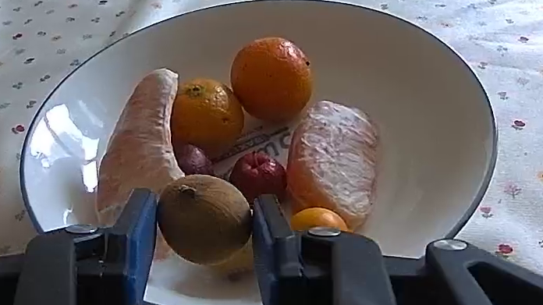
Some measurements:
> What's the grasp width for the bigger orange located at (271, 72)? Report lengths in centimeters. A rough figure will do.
4 centimeters.
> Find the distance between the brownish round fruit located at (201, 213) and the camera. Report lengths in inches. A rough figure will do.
5 inches.
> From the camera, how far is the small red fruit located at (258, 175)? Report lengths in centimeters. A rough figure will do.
24 centimeters.
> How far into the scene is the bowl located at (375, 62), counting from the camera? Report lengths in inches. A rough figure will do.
12 inches.
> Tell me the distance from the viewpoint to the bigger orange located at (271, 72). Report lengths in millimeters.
274 millimeters.
